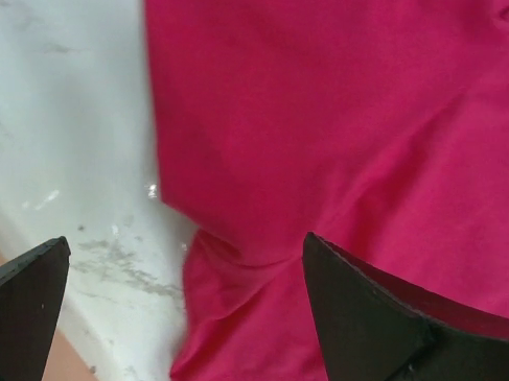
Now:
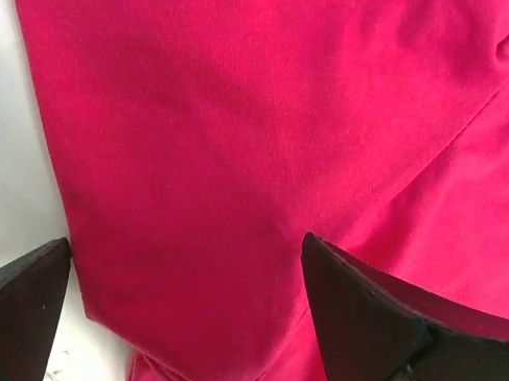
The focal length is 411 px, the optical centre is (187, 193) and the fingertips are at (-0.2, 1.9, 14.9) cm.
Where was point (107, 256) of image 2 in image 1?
[179, 157]
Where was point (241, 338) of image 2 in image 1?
[277, 225]
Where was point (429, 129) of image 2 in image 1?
[444, 78]
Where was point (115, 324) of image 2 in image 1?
[181, 206]
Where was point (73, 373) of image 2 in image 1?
[143, 257]
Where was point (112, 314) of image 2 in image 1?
[180, 198]
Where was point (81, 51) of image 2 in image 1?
[180, 2]
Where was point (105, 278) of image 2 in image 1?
[176, 174]
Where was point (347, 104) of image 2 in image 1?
[375, 54]
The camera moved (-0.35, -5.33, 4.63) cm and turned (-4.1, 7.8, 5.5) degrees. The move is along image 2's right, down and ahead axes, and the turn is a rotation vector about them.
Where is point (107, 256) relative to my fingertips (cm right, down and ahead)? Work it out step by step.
Same point in image 1: (179, 157)
Lens distortion: small
Corrected for the turn = (179, 157) rotated by (4.1, -7.8, -5.5) degrees = (117, 130)
Disparity in y = 130 - 256 = -126 px
Pixels from centre = 130 - 193 = -63 px
Depth = (focal length * move down - pixels from centre * move ahead) / disparity = (411 * (-5.33) - (-63) * 4.63) / (-126) = (-2190.63 - (-291.69)) / (-126) = -1898.94 / (-126) = 15.1 cm
Right of the camera = (x - centre x) * depth / focal length = (107 - 187) * 15.1 / 411 = -2.9 cm
Down from the camera = (y - centre y) * depth / focal length = (256 - 193) * 15.1 / 411 = 2.3 cm
From the fingertips = (right, down, depth) - fingertips = (-2.9, 2.3, 15.1) - (-0.2, 1.9, 14.9) = (-2.7, 0.4, 0.2) cm
Would the fingertips close on that exact spot? maybe
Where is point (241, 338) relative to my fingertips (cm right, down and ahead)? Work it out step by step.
Same point in image 1: (277, 225)
Lens distortion: small
Corrected for the turn = (277, 225) rotated by (4.1, -7.8, -5.5) degrees = (221, 189)
Disparity in y = 189 - 338 = -149 px
Pixels from centre = 189 - 193 = -4 px
Depth = (focal length * move down - pixels from centre * move ahead) / disparity = (411 * (-5.33) - (-4) * 4.63) / (-149) = (-2190.63 - (-18.52)) / (-149) = -2172.11 / (-149) = 14.6 cm
Right of the camera = (x - centre x) * depth / focal length = (241 - 187) * 14.6 / 411 = 1.9 cm
Down from the camera = (y - centre y) * depth / focal length = (338 - 193) * 14.6 / 411 = 5.2 cm
From the fingertips = (right, down, depth) - fingertips = (1.9, 5.2, 14.6) - (-0.2, 1.9, 14.9) = (2.1, 3.3, -0.3) cm
Would the fingertips close on that exact spot? no
